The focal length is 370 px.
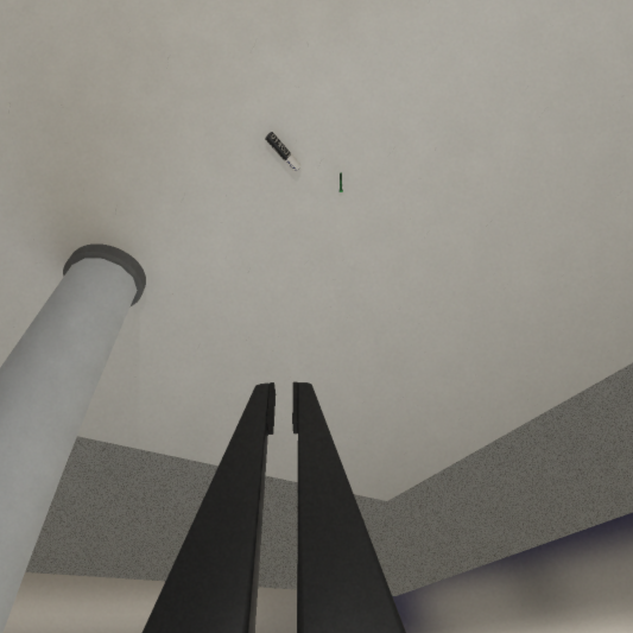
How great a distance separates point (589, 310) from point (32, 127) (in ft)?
2.499

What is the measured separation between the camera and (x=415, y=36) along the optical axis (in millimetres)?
324

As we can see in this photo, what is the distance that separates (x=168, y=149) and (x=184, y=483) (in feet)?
7.985

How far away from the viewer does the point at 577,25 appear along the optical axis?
33.0 centimetres

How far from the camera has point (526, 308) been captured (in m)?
0.571

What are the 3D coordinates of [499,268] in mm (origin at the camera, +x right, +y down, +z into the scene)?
(253, -67, 513)

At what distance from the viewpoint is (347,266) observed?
487 millimetres

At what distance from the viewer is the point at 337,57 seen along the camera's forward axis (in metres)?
0.329

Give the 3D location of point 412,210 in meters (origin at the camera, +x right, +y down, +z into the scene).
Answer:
(0.115, -0.127, 0.440)

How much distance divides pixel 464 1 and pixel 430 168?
5.54 inches

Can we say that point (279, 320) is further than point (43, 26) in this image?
Yes

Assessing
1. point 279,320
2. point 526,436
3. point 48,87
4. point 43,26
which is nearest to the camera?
point 43,26

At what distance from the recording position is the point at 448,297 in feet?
1.775

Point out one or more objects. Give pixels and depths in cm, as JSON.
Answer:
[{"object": "battery", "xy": [283, 151], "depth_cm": 37.0}]

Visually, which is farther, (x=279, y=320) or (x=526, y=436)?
(x=526, y=436)

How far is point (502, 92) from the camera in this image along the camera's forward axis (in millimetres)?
361

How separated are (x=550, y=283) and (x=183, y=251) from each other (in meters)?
0.513

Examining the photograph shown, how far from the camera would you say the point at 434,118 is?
1.220 ft
